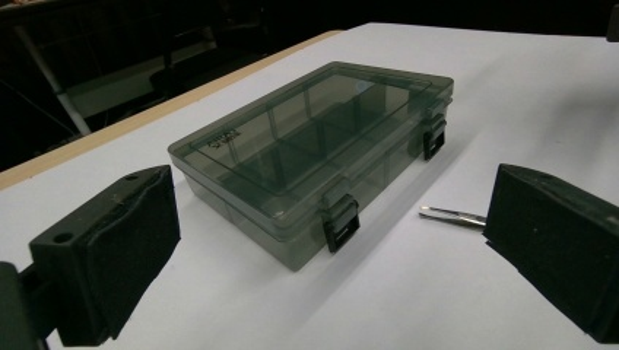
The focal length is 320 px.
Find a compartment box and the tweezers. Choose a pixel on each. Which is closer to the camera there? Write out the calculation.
Compartment box: pixel (291, 164), depth: about 24.7 cm
Tweezers: pixel (459, 218), depth: about 20.3 cm
Compare the depths: 20.3 < 24.7
Closer: tweezers
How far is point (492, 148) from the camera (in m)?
0.26
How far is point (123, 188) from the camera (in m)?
0.08
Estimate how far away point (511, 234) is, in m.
0.08
